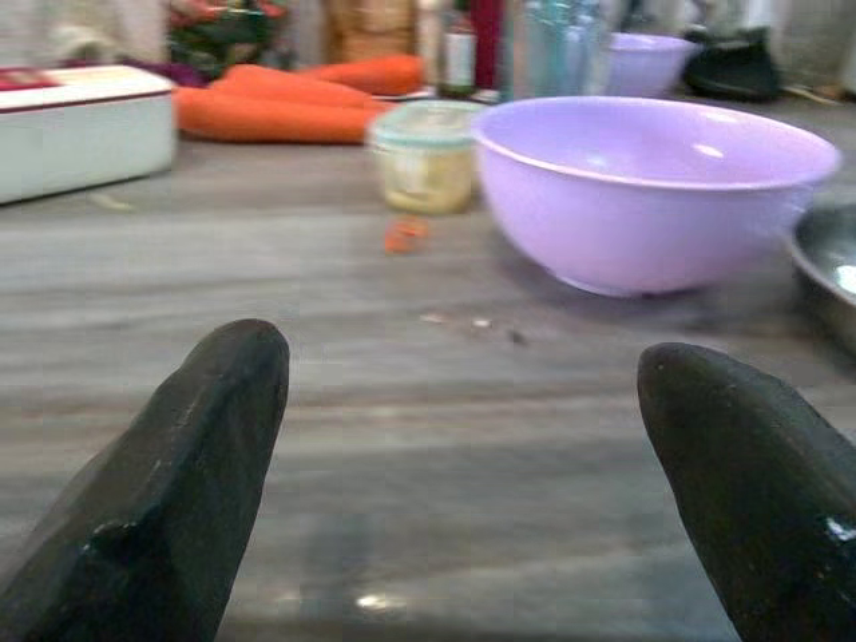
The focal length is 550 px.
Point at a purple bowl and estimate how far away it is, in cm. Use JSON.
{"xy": [642, 186], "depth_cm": 17.7}
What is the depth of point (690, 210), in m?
0.180
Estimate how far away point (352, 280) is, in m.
0.257
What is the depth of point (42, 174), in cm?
32.9
